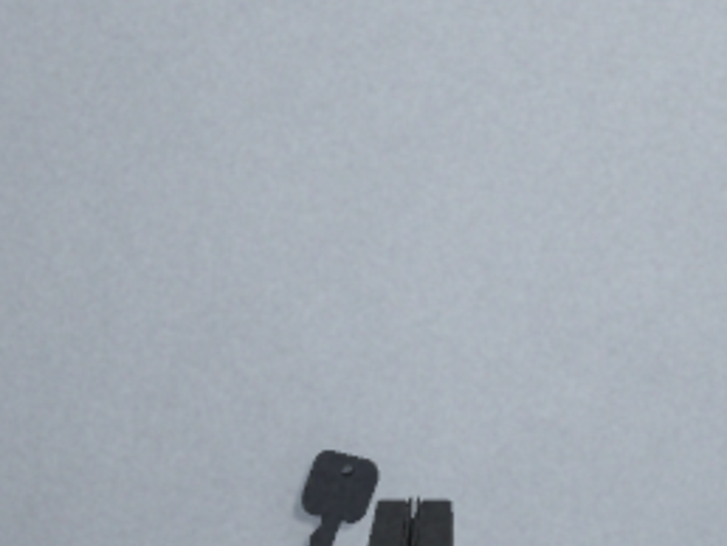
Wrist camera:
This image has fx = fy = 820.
Operator: What's the distance from my viewpoint to the key at (336, 499)? Answer in cm. Round it. Just the number.
Robot: 26
Operator: Measure the straight-line distance from the point at (297, 499) to the point at (40, 130). Answer in cm. Round it. Just the number.
Robot: 13
Operator: Tell me how far into the scene the point at (429, 249) sits, measured from the camera. Answer in cm. Round it. Just the number.
Robot: 26
Operator: In this picture, how far from the camera is the point at (226, 358)? Answer in cm. Round it. Just the number.
Robot: 25
Operator: From the camera, how far is the point at (40, 130)? Answer in cm. Round it. Just the number.
Robot: 23
Operator: Does the point at (297, 499) lie beyond 10 cm of the camera? True or false?
Robot: True
